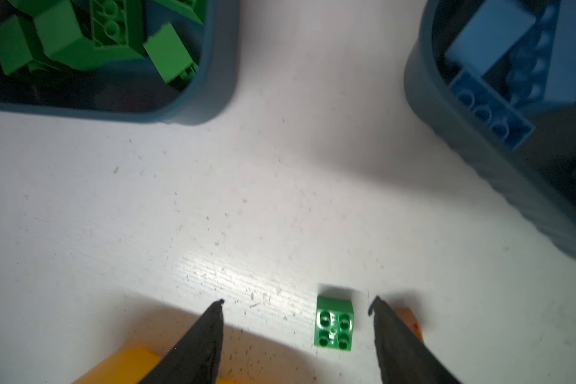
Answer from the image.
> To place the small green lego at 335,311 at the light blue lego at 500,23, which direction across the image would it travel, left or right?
right
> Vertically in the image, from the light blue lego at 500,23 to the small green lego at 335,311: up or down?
down
